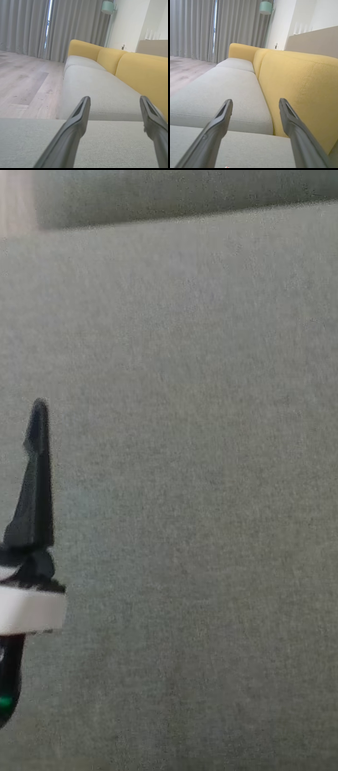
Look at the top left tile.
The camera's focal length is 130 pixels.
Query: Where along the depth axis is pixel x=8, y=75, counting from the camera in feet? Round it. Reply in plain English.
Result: I'd estimate 6 feet.
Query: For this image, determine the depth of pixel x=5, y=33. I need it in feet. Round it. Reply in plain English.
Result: I'd say 11 feet.
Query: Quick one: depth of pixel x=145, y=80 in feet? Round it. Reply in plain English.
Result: I'd say 3 feet.
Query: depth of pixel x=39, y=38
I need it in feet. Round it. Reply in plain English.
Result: The camera is 11 feet from pixel x=39, y=38.
